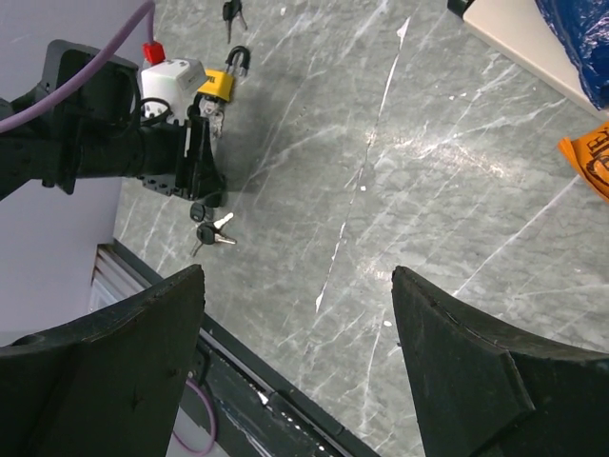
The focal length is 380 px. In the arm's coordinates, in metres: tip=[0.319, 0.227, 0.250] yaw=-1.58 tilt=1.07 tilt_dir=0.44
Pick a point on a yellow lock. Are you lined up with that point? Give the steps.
Yellow lock: at (219, 85)
Going straight down, the gripper lands at: (472, 253)
Error right in the picture: about -0.315 m
Error up in the picture: about 0.222 m
Picture right, in the arm's axes = (cos(yaw), sin(yaw)) = (cos(-1.58), sin(-1.58)) = (-0.009, -1.000)
Picture up, in the arm's axes = (-sin(yaw), cos(yaw)) = (1.000, -0.009)
Move = error right * picture right + error up * picture up = -0.315 * (-0.009, -1.000) + 0.222 * (1.000, -0.009) = (0.225, 0.313) m
New position = tip + move = (0.319, 0.227) + (0.225, 0.313) = (0.544, 0.540) m
Distance to move = sqrt(0.225^2 + 0.313^2) = 0.385 m
Lined up (within 0.02 m)? 0.385 >= 0.02, so no
